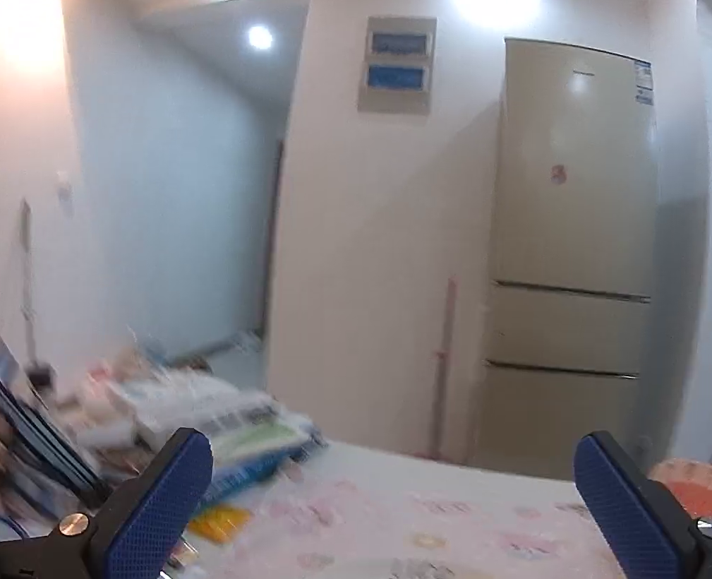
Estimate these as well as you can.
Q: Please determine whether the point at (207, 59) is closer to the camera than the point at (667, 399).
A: no
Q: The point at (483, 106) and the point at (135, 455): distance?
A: 5.9 feet
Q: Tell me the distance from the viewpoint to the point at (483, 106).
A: 5.5 feet
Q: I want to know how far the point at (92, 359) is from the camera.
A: 7.4 feet
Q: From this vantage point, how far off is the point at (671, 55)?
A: 4.2 feet
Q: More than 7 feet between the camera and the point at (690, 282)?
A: no
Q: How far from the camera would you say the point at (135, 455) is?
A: 1.1 feet
